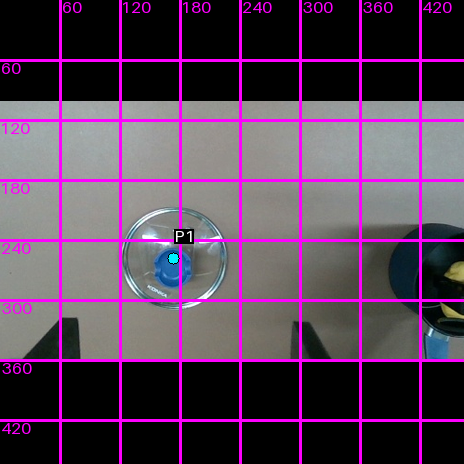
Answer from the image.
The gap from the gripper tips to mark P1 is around 37.3cm.
